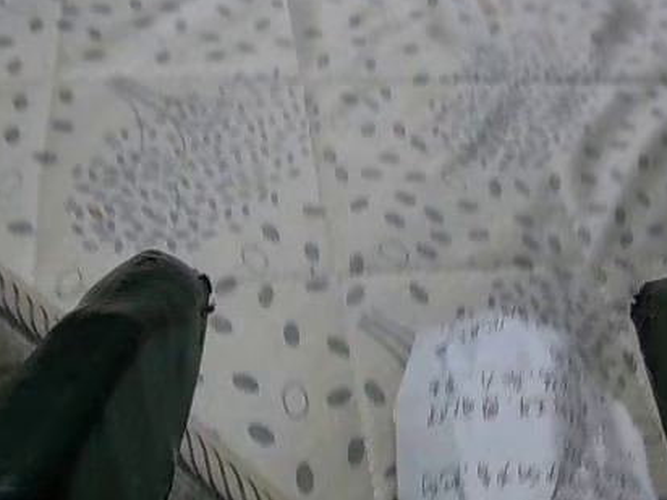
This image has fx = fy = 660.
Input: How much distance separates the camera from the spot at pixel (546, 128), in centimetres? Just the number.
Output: 28.9
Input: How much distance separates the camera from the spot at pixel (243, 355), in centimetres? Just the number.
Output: 21.2
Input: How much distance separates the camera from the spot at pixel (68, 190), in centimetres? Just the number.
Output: 24.3
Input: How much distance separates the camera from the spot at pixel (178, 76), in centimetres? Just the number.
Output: 28.3
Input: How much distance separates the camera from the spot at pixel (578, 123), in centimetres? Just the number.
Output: 29.4
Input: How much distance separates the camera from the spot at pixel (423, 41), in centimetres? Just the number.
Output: 31.4
